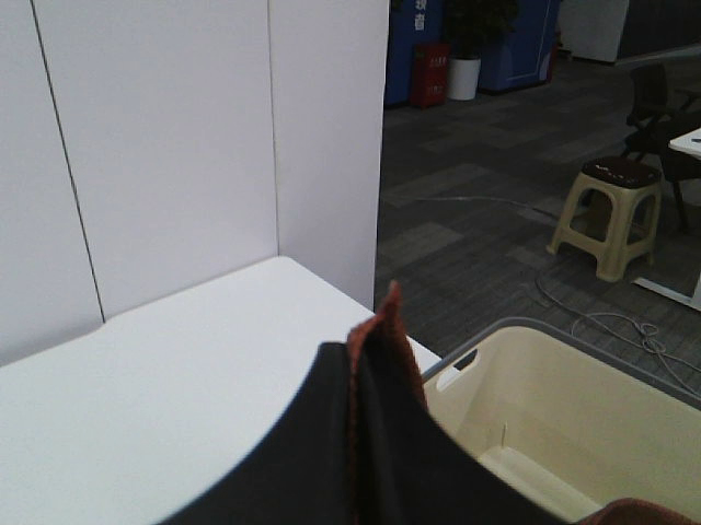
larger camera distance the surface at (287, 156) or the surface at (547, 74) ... The surface at (547, 74)
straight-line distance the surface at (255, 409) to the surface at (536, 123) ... 4618 millimeters
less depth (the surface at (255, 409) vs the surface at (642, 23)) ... The surface at (255, 409)
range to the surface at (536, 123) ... 4872 millimeters
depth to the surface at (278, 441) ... 78 millimeters
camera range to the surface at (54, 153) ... 856 millimeters
